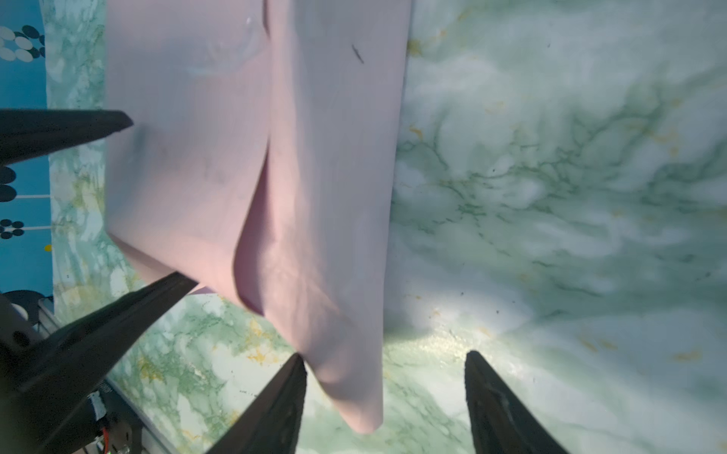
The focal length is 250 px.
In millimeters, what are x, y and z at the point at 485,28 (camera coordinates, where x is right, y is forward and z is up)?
(46, 119, 84)

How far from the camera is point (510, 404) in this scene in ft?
0.22

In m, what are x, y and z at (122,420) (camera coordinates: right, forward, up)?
(-0.324, 0.312, -0.229)

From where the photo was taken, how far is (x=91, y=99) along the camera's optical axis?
31.9 cm

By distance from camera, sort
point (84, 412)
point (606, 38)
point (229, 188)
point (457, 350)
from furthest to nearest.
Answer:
point (84, 412)
point (457, 350)
point (606, 38)
point (229, 188)

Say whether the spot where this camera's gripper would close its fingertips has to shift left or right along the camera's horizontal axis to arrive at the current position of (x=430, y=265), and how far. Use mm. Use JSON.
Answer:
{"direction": "right", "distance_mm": 25}

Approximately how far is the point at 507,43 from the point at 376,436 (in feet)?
0.71

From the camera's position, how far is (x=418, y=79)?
0.13 metres

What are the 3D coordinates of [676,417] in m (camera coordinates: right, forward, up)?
(0.112, 0.097, -0.072)

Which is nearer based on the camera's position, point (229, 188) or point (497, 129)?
point (229, 188)

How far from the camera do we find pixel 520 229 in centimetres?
11.7

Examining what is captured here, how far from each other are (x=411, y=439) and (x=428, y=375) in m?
0.04

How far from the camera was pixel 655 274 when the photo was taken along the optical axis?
9.7 centimetres

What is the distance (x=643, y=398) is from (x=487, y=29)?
16.2cm

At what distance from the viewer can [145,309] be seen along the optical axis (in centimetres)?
9.4

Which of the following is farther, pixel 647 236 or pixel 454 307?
pixel 454 307

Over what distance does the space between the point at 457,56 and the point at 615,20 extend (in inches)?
2.36

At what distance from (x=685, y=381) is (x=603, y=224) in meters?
0.06

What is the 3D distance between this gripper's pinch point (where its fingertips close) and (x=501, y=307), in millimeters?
64

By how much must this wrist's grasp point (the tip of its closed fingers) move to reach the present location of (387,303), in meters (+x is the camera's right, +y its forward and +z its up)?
(0.002, 0.055, 0.005)

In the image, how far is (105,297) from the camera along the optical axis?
0.34m

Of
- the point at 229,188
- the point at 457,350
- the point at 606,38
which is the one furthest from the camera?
the point at 457,350

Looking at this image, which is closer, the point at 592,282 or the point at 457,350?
the point at 592,282

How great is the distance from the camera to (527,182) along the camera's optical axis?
0.377 feet

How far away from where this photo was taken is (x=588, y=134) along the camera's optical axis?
10.4cm

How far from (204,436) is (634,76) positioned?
0.40 meters

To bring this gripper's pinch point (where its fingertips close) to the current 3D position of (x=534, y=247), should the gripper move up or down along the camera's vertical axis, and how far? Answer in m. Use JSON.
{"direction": "up", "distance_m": 0.039}
